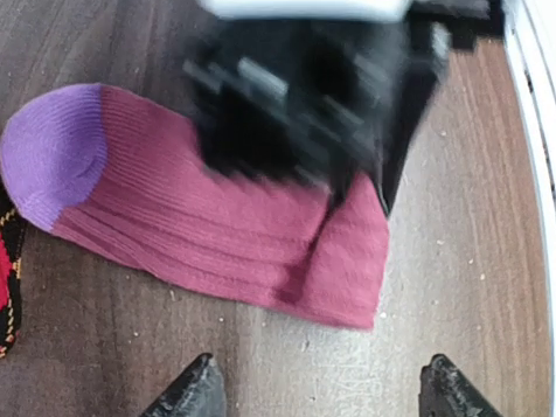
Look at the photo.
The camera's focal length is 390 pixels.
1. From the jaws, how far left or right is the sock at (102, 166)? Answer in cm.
left: 9.1 centimetres
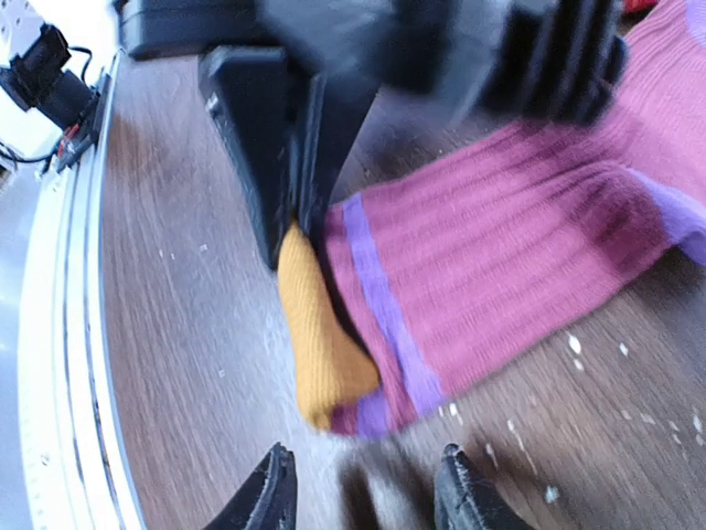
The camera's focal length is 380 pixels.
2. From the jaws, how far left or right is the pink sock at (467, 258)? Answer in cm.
right: 3.4 centimetres
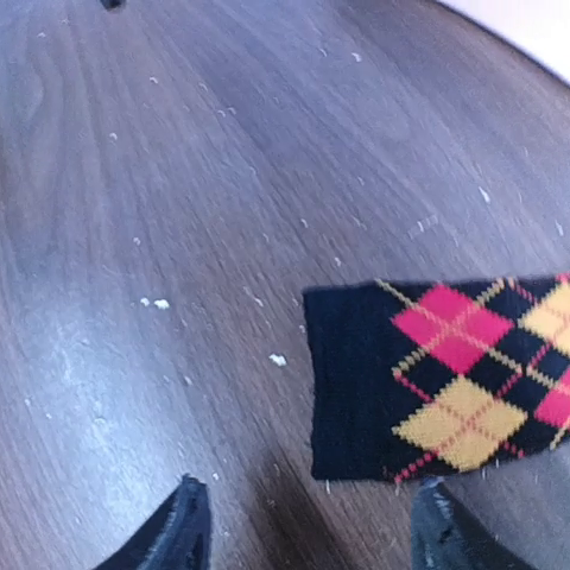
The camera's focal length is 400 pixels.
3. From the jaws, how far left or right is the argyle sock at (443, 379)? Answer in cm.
right: 5.0 centimetres
